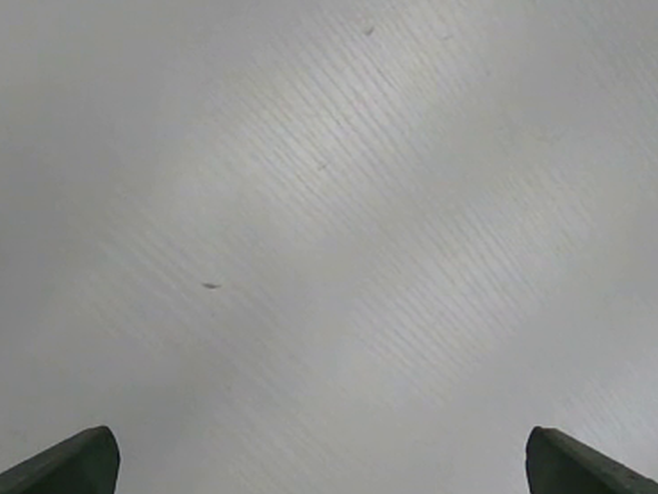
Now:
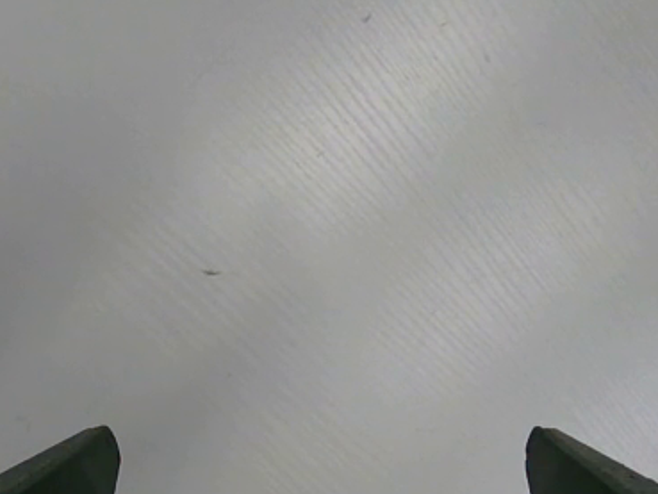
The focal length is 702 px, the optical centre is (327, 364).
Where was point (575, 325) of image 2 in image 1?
[571, 337]
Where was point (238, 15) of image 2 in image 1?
[240, 25]
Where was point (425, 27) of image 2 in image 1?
[426, 40]
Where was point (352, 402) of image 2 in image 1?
[350, 414]
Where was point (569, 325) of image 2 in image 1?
[565, 337]
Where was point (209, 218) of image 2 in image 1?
[209, 230]
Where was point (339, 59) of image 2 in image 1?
[341, 71]
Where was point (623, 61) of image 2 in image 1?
[620, 77]
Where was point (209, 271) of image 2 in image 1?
[208, 284]
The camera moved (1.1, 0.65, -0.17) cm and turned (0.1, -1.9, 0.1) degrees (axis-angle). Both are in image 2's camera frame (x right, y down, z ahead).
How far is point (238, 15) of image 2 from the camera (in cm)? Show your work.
Match in image 1: (240, 25)
Lens distortion: small
With the camera's turn undone = (240, 25) rotated by (-0.1, 1.9, -0.1) degrees = (263, 28)
Disparity in x = 263 - 238 = 25 px
Pixels from centre = 263 - 327 = -64 px
Depth = (focal length * move right - pixels from centre * move ahead) / disparity = (702 * 1.1 - (-64) * (-0.17)) / 25 = (772.2 - 10.88) / 25 = 761.32 / 25 = 30.5 cm
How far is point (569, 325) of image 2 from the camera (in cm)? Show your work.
Match in image 1: (565, 337)
Lens distortion: small
With the camera's turn undone = (565, 337) rotated by (-0.1, 1.9, -0.1) degrees = (591, 337)
Disparity in x = 591 - 569 = 22 px
Pixels from centre = 591 - 327 = 264 px
Depth = (focal length * move right - pixels from centre * move ahead) / disparity = (702 * 1.1 - 264 * (-0.17)) / 22 = (772.2 - (-44.88)) / 22 = 817.08 / 22 = 37.1 cm
